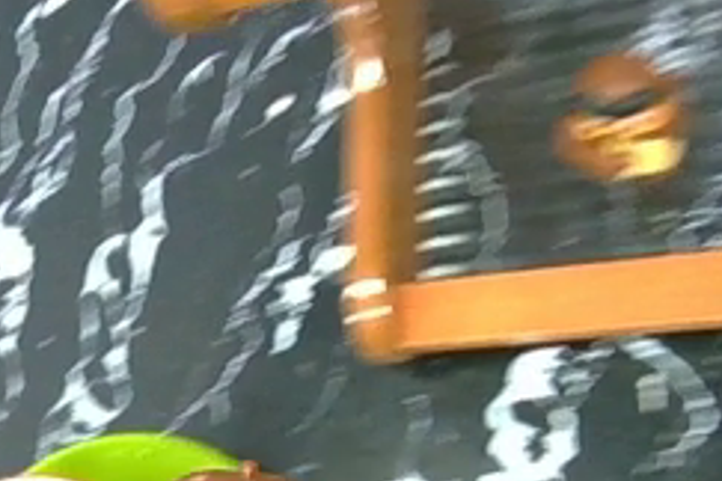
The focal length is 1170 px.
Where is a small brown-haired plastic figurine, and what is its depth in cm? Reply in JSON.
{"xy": [625, 135], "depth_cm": 30.4}
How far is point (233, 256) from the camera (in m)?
0.41
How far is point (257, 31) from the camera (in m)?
0.43
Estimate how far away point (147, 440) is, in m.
0.39
